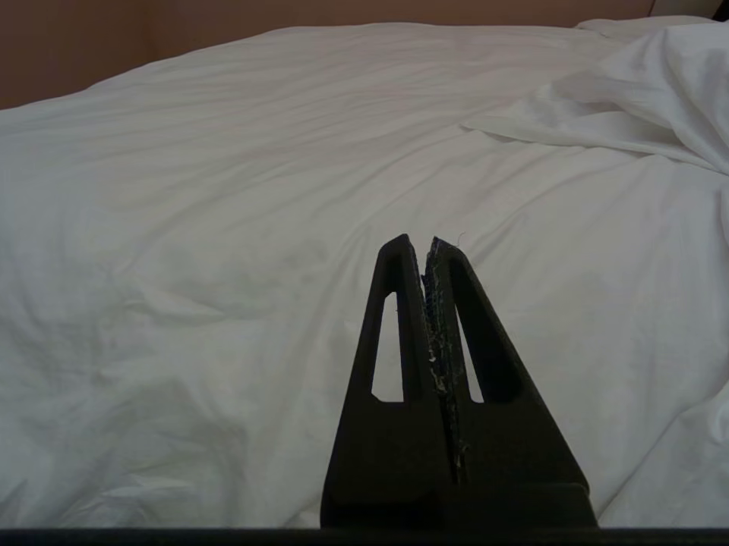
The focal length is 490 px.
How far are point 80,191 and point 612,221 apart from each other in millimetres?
481

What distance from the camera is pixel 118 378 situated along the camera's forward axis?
383mm

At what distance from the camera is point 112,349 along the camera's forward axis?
39.0 centimetres

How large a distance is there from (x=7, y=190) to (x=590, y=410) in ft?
1.774

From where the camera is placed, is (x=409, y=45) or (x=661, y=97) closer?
(x=661, y=97)

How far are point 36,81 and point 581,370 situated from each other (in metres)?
2.107

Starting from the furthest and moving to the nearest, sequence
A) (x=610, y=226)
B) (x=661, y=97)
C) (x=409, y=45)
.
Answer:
1. (x=409, y=45)
2. (x=661, y=97)
3. (x=610, y=226)

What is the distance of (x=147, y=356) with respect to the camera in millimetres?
383

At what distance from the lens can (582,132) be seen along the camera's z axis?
53.4 cm

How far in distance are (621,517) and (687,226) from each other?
240 mm

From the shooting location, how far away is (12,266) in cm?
42.1

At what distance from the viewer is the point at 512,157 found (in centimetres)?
49.8

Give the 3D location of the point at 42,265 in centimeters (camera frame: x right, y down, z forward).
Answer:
(-26.7, -0.6, 41.8)

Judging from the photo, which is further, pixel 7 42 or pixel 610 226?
pixel 7 42

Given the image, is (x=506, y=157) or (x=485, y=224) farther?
(x=506, y=157)

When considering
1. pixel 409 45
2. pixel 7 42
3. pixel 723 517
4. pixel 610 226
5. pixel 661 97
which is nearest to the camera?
pixel 723 517

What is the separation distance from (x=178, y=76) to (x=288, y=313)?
2.216 ft

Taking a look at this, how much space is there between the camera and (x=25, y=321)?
0.405 m

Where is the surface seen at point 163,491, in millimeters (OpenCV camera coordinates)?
(-151, 165, 374)

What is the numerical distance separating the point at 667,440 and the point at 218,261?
1.232 feet

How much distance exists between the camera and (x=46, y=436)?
38.5cm

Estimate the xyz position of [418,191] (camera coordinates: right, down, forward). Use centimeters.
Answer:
(5.0, -7.4, 44.3)

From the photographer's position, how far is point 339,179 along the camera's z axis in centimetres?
46.7
